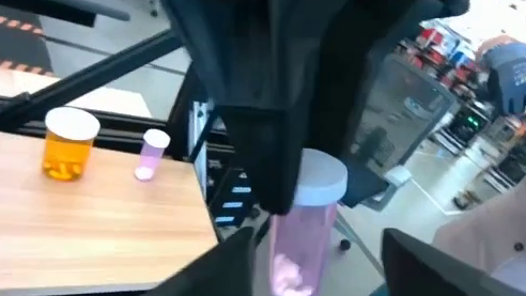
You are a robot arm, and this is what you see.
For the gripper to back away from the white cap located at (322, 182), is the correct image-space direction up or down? down
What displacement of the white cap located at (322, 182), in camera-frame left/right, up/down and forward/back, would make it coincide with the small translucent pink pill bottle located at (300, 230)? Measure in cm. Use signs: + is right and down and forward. [-0.7, 1.7, 1.2]
